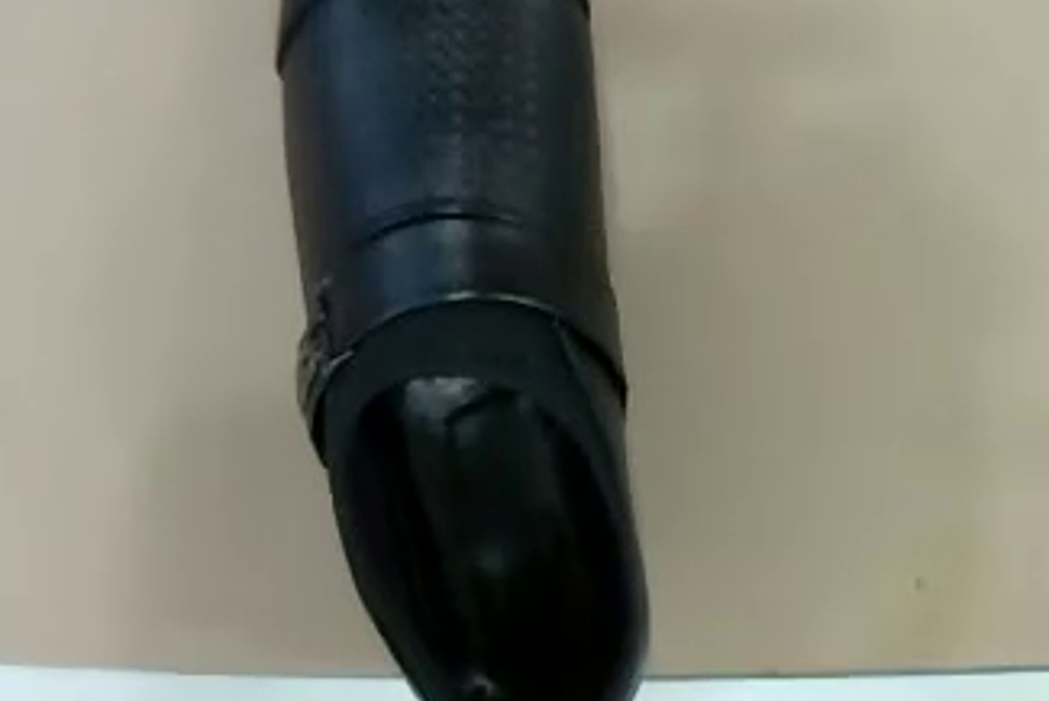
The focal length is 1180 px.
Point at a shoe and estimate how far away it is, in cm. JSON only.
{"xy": [459, 360], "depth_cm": 24.3}
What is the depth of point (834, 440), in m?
0.353
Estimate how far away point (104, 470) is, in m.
0.353
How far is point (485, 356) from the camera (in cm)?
24.4
